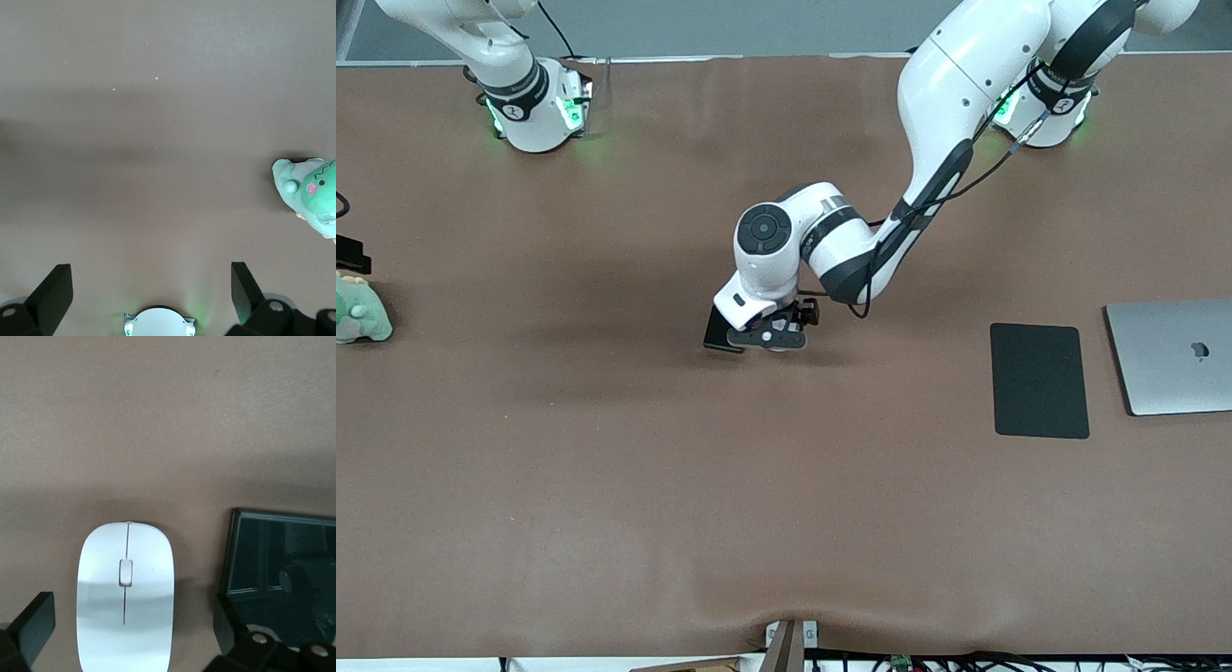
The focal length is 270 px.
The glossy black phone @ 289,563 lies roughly 96 millimetres from the fingertips.
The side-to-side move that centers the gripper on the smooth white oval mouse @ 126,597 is 4 millimetres to the left.
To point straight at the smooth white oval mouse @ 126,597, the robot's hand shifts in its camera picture up.
